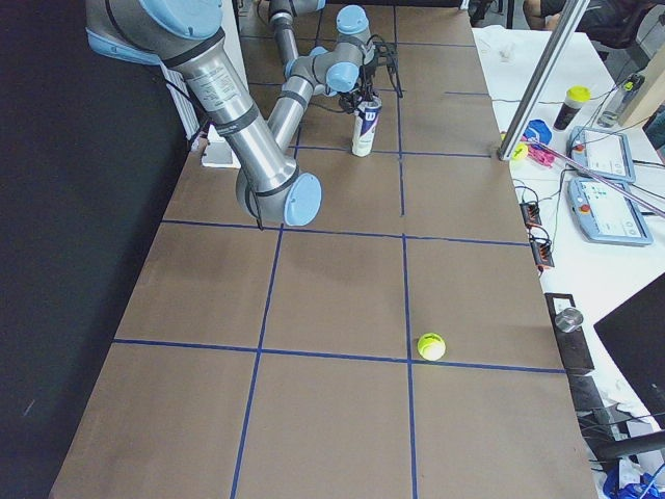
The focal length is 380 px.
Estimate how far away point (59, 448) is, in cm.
100.4
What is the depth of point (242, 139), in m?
0.726
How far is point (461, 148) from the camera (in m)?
1.492
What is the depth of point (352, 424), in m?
0.921
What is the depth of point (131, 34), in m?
0.610
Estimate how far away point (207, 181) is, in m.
1.384
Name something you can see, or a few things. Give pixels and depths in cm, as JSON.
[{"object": "cup with yellow lid", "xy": [576, 96], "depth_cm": 155.9}, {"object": "aluminium frame post", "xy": [569, 18], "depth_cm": 101.5}, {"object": "white crumpled tissue", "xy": [506, 50], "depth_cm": 203.7}, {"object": "blue cloth", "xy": [537, 129], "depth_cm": 169.2}, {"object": "small metal cup", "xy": [567, 319], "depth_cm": 108.5}, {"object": "orange black power strip", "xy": [542, 254], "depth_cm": 128.0}]
